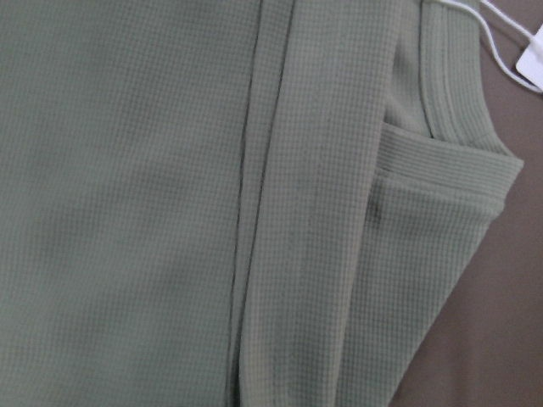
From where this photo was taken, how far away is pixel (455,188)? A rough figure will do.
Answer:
16 cm
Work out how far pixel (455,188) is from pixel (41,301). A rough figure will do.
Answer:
17 cm
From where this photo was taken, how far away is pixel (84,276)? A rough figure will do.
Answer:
15 cm
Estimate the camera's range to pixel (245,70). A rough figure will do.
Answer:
16 cm
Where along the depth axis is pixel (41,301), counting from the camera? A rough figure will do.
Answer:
15 cm
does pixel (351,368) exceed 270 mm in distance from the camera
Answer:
Nope
